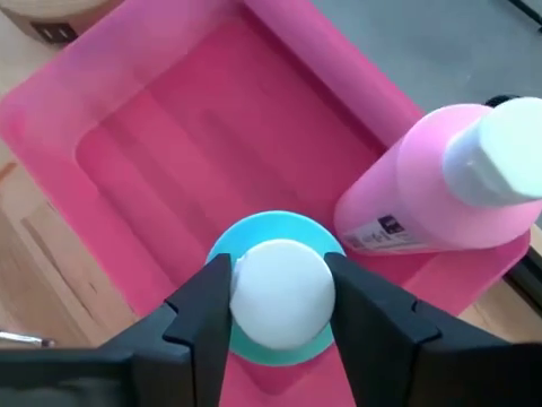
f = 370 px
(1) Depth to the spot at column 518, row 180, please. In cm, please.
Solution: Roughly 9.7 centimetres.
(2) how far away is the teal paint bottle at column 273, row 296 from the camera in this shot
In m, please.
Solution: I'd estimate 0.090 metres.
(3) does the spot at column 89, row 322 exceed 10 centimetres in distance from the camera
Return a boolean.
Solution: true
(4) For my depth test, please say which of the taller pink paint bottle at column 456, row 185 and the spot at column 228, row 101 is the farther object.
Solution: Farther: the spot at column 228, row 101
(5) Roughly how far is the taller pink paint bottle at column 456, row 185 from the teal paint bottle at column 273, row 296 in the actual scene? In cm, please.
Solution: Best guess: 6.5 centimetres.
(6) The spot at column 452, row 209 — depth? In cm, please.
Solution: Roughly 11.7 centimetres from the viewpoint.
